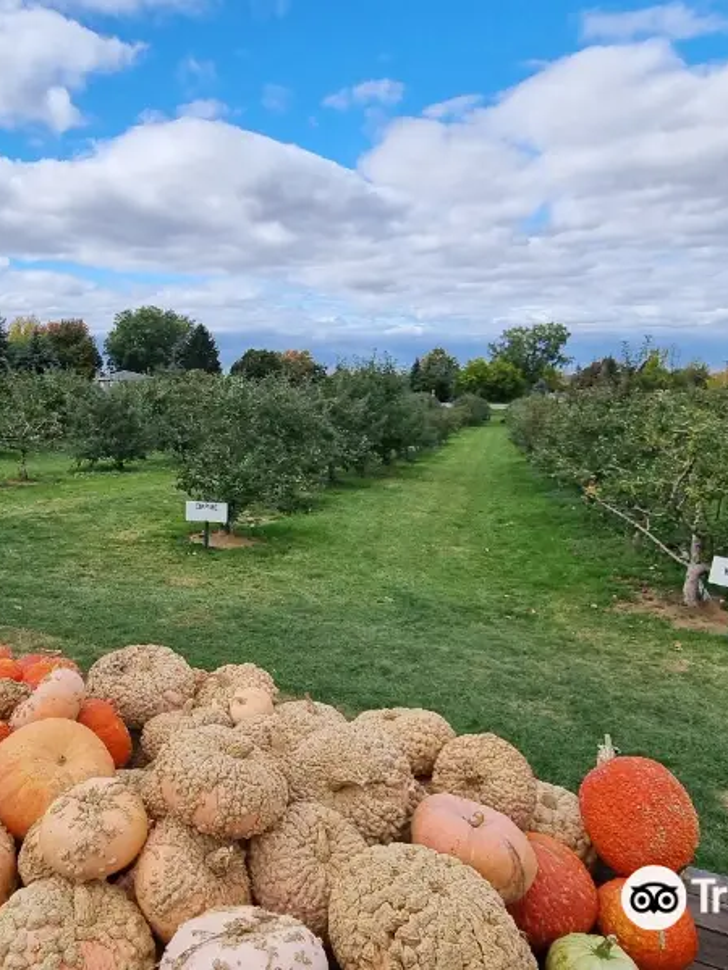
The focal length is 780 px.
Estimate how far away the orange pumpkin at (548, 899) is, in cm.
224.2
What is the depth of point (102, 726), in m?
2.805
